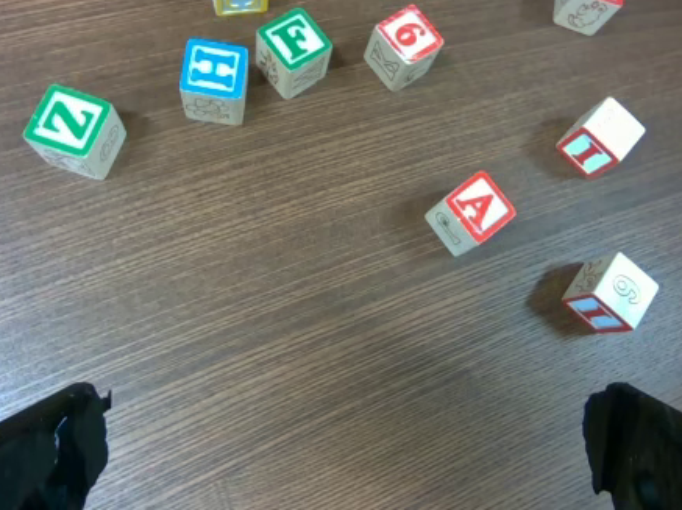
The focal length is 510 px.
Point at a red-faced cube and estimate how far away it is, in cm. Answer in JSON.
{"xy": [473, 211], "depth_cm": 25.5}
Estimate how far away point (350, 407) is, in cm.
24.7
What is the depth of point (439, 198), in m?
0.286
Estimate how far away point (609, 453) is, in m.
0.093
